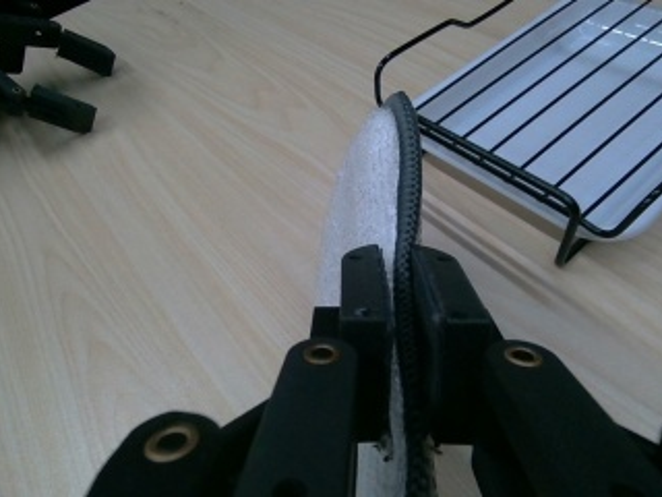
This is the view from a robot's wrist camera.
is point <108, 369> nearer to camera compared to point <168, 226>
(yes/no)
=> Yes.
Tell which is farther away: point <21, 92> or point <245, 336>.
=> Point <21, 92>.
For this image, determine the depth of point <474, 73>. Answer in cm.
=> 27.2 centimetres.
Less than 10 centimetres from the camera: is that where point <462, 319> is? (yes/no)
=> Yes.
